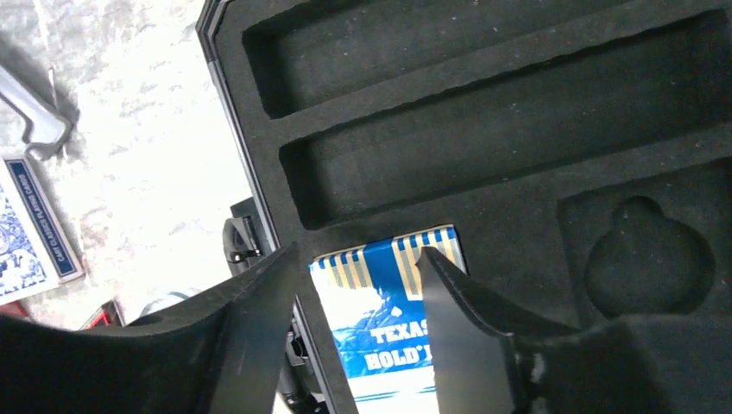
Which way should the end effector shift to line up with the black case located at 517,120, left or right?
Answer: Right.
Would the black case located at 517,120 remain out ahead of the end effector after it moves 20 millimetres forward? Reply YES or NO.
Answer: YES.
